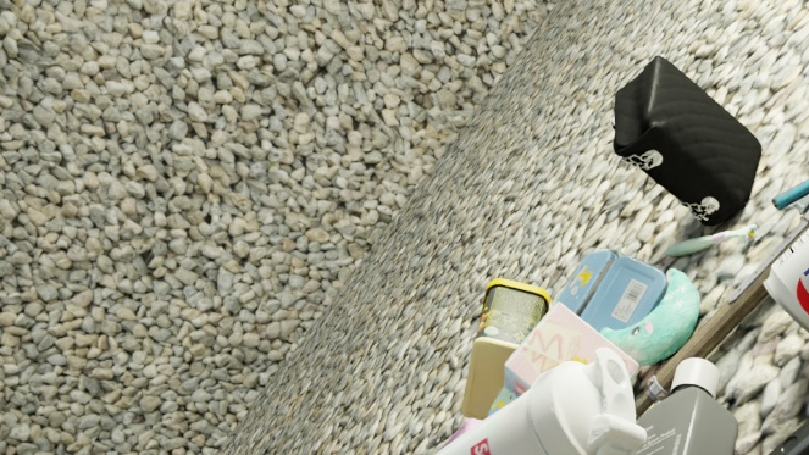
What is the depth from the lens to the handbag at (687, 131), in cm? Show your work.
Edge pixels: (616, 93), (748, 200)
True size parallel to the image plane ~ 17.1 cm
Apparent size = sqrt((748 - 616)**2 + (200 - 93)**2) = 170 px
Focal length ~ 1120 px
Depth = focal length * true size / apparent size = 1120 * 17.1 / 170 = 112.7 cm
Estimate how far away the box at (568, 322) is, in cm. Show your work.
Edge pixels: (614, 251), (493, 412)
True size parallel to the image plane ~ 19.8 cm
Apparent size = sqrt((614 - 493)**2 + (412 - 251)**2) = 201 px
Depth = focal length * true size / apparent size = 1120 * 19.8 / 201 = 110.3 cm
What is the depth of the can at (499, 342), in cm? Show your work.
Edge pixels: (515, 281), (481, 419)
True size parallel to the image plane ~ 15.6 cm
Apparent size = sqrt((515 - 481)**2 + (419 - 281)**2) = 142 px
Depth = focal length * true size / apparent size = 1120 * 15.6 / 142 = 123.0 cm
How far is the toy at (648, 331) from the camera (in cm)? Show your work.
Edge pixels: (625, 353), (697, 288)
True size parallel to the image plane ~ 8.9 cm
Apparent size = sqrt((697 - 625)**2 + (353 - 288)**2) = 97 px
Depth = focal length * true size / apparent size = 1120 * 8.9 / 97 = 102.8 cm
